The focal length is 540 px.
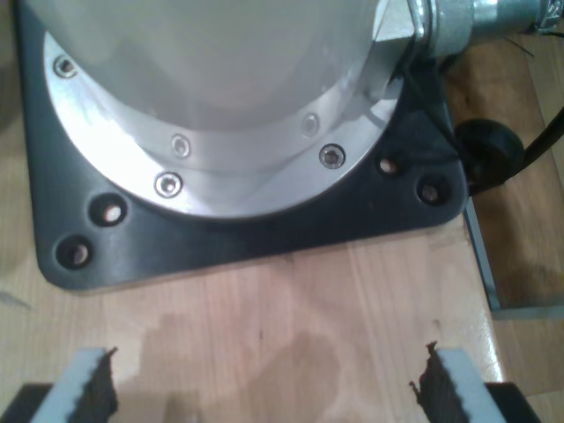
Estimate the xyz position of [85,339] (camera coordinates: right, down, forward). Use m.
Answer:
(-0.065, 0.041, 0.177)

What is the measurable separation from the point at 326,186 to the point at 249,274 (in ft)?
0.131

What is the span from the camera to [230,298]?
7.15 inches

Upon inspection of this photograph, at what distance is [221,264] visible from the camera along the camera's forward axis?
0.590 feet

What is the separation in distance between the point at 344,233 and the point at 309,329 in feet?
0.112

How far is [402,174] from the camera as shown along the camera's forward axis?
0.187 metres

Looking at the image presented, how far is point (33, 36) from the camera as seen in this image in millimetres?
192

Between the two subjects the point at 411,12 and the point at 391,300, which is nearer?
the point at 411,12

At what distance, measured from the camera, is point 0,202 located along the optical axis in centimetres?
18.6

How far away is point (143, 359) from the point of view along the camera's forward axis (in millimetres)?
177

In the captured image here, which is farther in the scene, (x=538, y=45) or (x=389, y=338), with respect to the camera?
(x=538, y=45)

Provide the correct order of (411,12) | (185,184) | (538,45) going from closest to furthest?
(411,12) → (185,184) → (538,45)

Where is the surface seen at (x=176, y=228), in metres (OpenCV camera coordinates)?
(-0.036, 0.004, 0.180)

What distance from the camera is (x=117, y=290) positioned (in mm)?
181

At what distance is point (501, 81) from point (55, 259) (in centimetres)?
100.7

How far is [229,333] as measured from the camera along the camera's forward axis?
0.589ft
